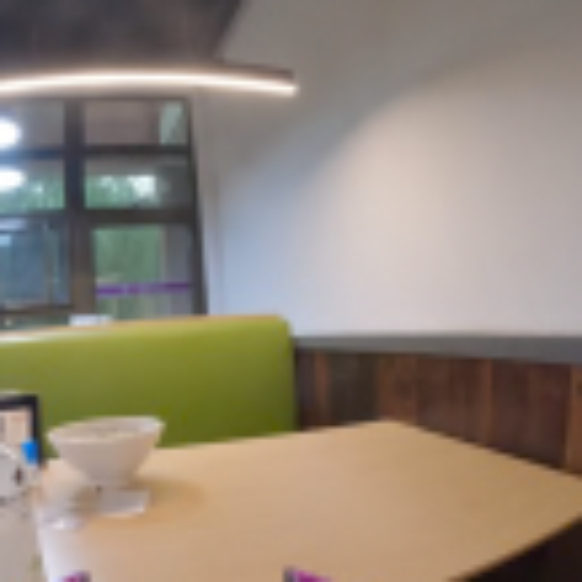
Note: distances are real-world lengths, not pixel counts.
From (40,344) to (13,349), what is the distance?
0.090 m

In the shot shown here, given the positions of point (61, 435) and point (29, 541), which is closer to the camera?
point (29, 541)

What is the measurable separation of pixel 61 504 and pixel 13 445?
0.895 feet

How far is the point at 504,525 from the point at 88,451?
24.22 inches

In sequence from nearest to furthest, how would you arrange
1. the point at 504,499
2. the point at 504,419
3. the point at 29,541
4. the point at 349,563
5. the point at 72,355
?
the point at 29,541 → the point at 349,563 → the point at 504,499 → the point at 504,419 → the point at 72,355

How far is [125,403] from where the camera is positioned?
1388 millimetres

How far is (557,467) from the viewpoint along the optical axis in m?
0.693

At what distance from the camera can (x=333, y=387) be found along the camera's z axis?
1428mm

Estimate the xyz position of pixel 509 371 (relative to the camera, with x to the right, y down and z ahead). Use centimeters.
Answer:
(43.6, 12.9, 83.4)

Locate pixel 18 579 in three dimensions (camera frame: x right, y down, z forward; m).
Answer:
(-0.227, 0.240, 0.291)

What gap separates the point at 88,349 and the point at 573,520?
136.7 cm

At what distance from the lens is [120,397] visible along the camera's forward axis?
1384 mm

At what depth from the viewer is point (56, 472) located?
757mm

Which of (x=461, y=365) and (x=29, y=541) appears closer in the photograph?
(x=29, y=541)

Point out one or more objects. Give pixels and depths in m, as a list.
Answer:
- bowl (104, 461): 0.648 m
- desk (339, 520): 0.546 m

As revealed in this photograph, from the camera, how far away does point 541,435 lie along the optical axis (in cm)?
74.1

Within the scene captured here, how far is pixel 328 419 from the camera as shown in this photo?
1453 millimetres

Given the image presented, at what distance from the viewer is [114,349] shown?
1.401 metres
